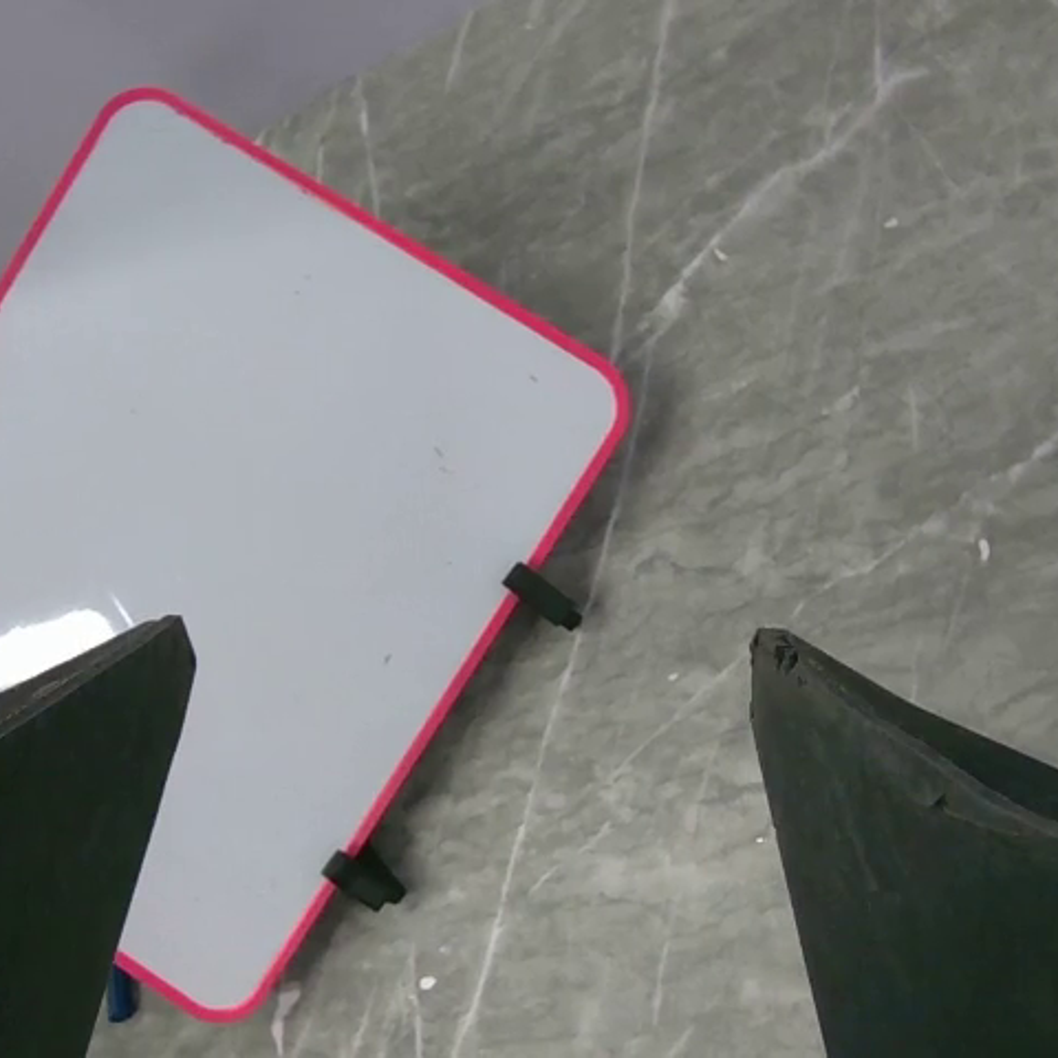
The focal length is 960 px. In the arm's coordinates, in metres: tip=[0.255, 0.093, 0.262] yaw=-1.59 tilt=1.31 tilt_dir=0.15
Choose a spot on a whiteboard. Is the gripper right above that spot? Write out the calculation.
Whiteboard: at (258, 435)
Where the gripper would land: (858, 800)
Error right in the image: about -0.214 m
Error up in the image: about 0.160 m
Image right, in the arm's axes = (cos(yaw), sin(yaw)) = (cos(-1.59), sin(-1.59)) = (-0.019, -1.000)
Image up, in the arm's axes = (-sin(yaw), cos(yaw)) = (1.000, -0.019)
Move = error right * image right + error up * image up = -0.214 * (-0.019, -1.000) + 0.160 * (1.000, -0.019) = (0.164, 0.211) m
Goal = tip + move = (0.255, 0.093) + (0.164, 0.211) = (0.419, 0.304) m
Length of the move = sqrt(0.164^2 + 0.211^2) = 0.267 m
Lined up (within 0.02 m)? 0.267 >= 0.02, so no
